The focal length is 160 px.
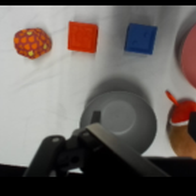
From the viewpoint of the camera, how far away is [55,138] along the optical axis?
106 mm

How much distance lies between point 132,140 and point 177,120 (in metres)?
0.12

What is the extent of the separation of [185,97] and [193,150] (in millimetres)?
129

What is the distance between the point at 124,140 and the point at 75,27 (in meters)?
0.30

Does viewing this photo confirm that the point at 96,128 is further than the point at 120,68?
No

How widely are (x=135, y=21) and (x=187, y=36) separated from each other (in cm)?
11.8

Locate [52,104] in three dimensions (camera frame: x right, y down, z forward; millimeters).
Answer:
(-116, 16, 436)

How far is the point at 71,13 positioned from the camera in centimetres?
36.9

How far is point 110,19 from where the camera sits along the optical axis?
0.37m

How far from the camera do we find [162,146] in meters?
0.44

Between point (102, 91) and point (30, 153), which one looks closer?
point (102, 91)

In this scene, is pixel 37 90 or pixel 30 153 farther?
pixel 30 153

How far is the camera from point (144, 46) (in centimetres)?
33.1

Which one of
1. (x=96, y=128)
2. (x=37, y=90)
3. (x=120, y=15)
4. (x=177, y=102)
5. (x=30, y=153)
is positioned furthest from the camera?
(x=30, y=153)

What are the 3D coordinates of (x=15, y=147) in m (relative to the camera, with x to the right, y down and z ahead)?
(-0.227, 0.138, 0.482)

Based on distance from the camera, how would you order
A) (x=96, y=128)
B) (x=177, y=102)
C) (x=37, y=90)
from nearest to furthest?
1. (x=96, y=128)
2. (x=177, y=102)
3. (x=37, y=90)

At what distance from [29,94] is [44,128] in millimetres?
99

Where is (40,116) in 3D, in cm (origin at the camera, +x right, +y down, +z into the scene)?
(-15.1, 4.8, 44.9)

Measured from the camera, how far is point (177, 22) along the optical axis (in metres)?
0.35

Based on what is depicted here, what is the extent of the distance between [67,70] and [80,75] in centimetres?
3.5

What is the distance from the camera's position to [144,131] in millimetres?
404

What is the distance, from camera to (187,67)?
36.6cm

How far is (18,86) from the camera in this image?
43.0 cm
